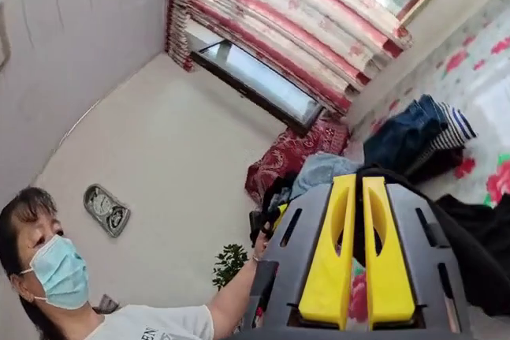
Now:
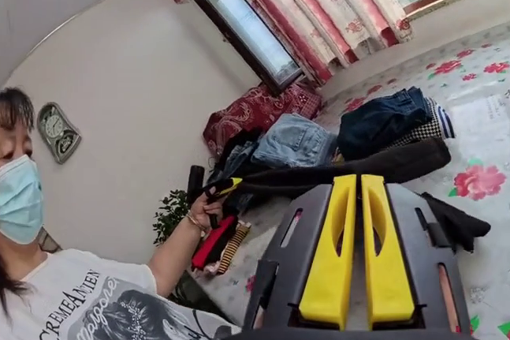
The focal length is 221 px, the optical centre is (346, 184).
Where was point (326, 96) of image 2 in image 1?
[352, 124]
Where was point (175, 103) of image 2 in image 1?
[212, 165]
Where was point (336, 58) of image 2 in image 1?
[350, 85]
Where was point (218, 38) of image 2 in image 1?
[236, 96]
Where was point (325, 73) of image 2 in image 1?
[343, 102]
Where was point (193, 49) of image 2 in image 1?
[216, 112]
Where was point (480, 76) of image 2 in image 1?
[489, 60]
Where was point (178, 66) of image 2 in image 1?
[207, 131]
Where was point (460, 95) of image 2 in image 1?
[475, 86]
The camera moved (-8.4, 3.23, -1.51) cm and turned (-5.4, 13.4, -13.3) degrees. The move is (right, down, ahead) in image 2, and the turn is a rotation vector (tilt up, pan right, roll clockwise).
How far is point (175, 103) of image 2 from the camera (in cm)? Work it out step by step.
Match in image 1: (212, 165)
Lens distortion: too large to triangulate
Estimated depth ≈ 161.0 cm
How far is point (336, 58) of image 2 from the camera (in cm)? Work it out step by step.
Match in image 1: (350, 85)
Lens distortion: too large to triangulate
Estimated depth ≈ 184.4 cm
